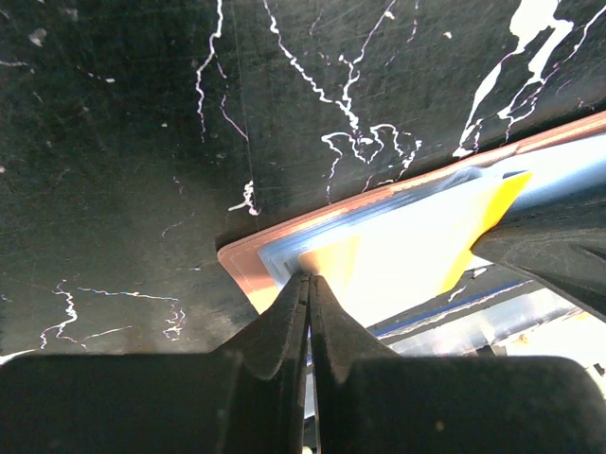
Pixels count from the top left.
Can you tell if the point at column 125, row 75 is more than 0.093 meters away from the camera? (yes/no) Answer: no
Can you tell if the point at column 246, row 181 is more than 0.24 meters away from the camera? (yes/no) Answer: no
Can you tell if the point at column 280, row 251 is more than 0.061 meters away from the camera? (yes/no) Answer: yes
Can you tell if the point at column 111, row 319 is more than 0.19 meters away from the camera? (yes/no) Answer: no
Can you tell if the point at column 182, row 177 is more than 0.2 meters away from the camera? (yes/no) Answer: no
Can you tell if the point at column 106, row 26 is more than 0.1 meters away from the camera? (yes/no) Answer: no
